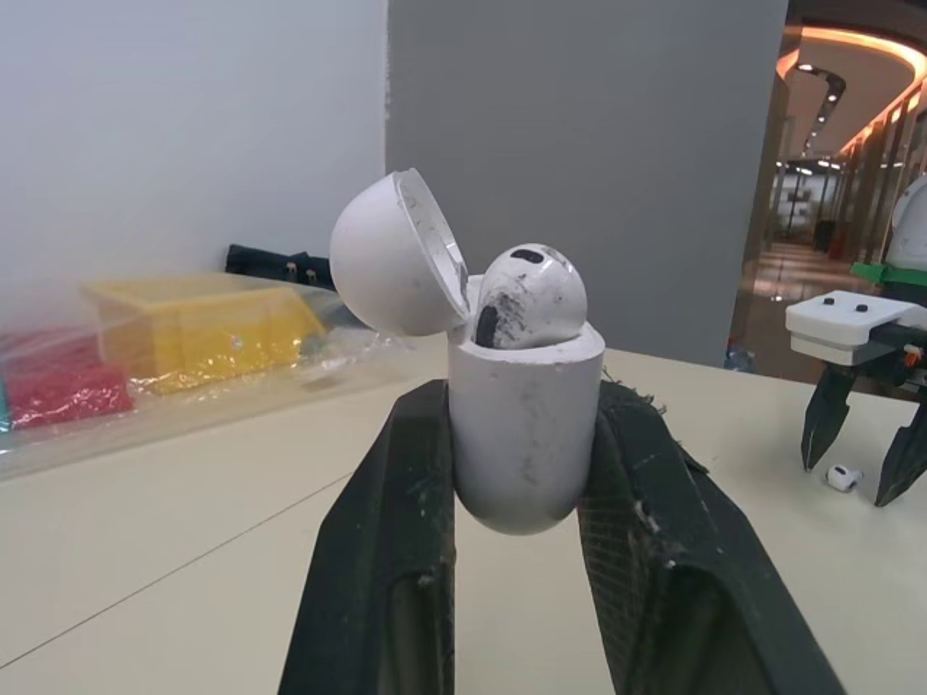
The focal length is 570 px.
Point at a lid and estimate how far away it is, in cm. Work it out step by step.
Location: (397, 261)
Opposite edges: (366, 190), (424, 335)
Span in the image = √((424 - 366)² + (335 - 190)²) = 156 px
Actual span ≈ 2.1 cm
Depth = focal length × actual span / span in the image = 570 × 2.1 / 156 = 7.7 cm
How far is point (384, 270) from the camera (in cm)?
7.2
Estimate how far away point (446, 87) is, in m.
0.84
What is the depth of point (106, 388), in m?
0.42
